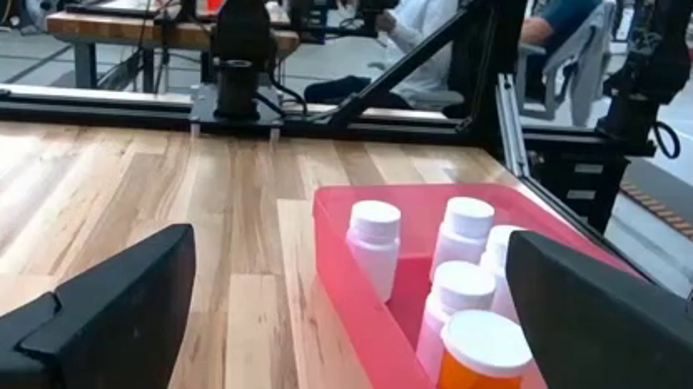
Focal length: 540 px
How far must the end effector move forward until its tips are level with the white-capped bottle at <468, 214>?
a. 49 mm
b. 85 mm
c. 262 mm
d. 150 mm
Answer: c.
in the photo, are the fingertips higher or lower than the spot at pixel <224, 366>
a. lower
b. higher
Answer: b.
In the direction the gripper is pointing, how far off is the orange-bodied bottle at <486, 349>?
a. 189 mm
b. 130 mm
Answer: b.
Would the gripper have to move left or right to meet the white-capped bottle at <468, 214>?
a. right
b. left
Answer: a.
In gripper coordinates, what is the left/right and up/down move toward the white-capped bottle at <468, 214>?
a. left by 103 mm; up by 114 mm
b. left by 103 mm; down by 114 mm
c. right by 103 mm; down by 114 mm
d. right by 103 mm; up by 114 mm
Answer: c.
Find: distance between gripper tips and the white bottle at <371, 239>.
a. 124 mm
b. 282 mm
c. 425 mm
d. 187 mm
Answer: b.
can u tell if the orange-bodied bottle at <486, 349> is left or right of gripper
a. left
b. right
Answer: b.
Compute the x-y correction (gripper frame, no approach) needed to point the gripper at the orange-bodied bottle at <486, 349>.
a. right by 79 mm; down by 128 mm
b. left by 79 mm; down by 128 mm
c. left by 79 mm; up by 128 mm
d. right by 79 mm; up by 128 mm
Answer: a.
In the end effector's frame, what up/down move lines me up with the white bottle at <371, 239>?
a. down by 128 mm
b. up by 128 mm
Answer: a.
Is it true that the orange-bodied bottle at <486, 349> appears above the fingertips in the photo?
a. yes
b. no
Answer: b.
